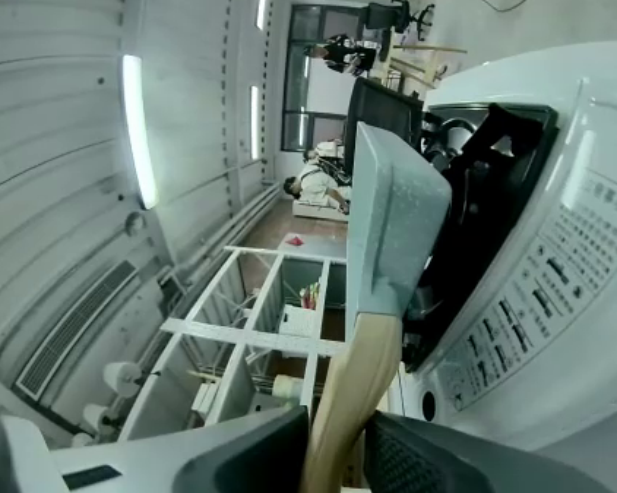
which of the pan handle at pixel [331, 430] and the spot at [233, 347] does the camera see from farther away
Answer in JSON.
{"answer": "spot at [233, 347]"}
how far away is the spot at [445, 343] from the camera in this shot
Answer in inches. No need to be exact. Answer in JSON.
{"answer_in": 5}
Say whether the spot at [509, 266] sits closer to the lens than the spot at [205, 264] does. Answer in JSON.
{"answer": true}
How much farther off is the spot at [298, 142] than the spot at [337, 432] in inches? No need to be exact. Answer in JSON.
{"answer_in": 189}
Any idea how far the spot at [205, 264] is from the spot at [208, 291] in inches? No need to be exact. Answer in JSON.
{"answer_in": 45}
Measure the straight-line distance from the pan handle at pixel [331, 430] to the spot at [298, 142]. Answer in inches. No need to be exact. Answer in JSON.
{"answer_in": 210}
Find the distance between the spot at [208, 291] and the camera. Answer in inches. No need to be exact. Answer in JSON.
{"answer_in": 61}
